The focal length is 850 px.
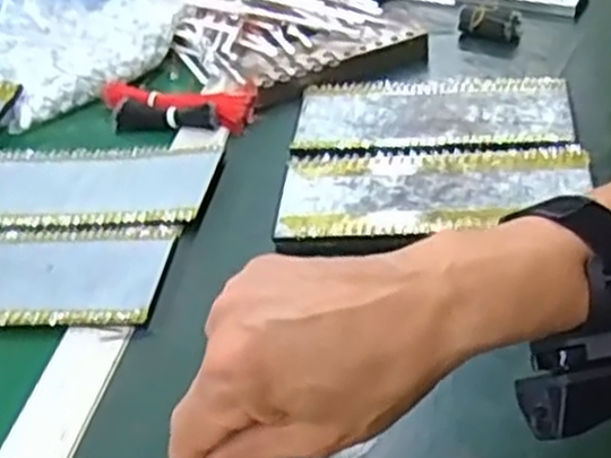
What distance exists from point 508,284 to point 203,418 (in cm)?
13.2

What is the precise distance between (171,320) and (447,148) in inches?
8.72

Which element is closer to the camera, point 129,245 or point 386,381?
point 386,381

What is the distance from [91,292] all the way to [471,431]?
0.814 ft

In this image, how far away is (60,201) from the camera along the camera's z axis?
23.79 inches

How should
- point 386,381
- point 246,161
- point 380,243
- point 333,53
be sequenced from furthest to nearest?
point 333,53 → point 246,161 → point 380,243 → point 386,381

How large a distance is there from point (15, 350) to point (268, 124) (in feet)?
0.83

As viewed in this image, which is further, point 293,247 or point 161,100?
point 161,100

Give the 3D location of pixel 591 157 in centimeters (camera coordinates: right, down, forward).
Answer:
(19.0, -4.7, 55.9)

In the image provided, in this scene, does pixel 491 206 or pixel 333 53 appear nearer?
pixel 491 206

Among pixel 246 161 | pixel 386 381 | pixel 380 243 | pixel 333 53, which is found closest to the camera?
pixel 386 381

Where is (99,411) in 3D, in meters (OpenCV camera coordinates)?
(-0.112, 0.099, 0.462)

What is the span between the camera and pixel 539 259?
337 millimetres

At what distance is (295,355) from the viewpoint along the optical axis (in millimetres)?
318

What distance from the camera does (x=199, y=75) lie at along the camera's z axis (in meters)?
0.73

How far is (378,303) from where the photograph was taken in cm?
33.0

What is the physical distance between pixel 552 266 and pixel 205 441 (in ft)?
0.51

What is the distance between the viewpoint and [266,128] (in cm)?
64.9

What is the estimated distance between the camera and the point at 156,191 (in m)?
0.59

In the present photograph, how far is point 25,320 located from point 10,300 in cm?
2.8

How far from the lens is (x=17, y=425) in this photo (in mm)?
462

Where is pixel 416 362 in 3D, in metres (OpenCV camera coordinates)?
(0.043, 0.052, 0.325)

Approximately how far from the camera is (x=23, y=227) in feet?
1.93
